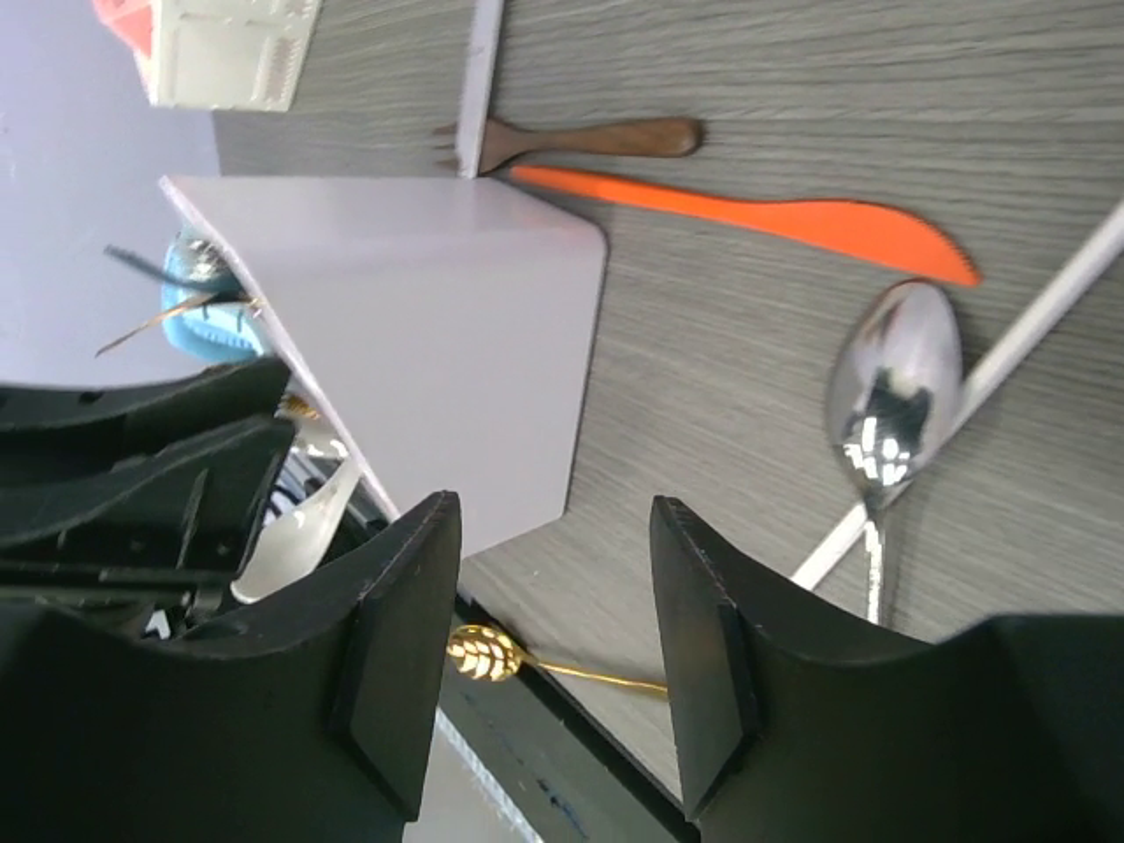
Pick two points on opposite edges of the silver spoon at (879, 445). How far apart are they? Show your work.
True size: about 2.7 cm
Opposite edges: (827, 428), (928, 462)
Size in pixels = sqrt((928 - 827)^2 + (462 - 428)^2) = 107 px
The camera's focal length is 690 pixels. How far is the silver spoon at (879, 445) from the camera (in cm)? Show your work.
Depth = focal length * true size / size in pixels = 690 * 2.7 / 107 = 17.4 cm
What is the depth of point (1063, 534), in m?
0.16
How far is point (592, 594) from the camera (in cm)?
32.6
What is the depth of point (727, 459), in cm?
23.9
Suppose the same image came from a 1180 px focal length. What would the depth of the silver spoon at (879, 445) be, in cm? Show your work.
Depth = focal length * true size / size in pixels = 1180 * 2.7 / 107 = 29.8 cm
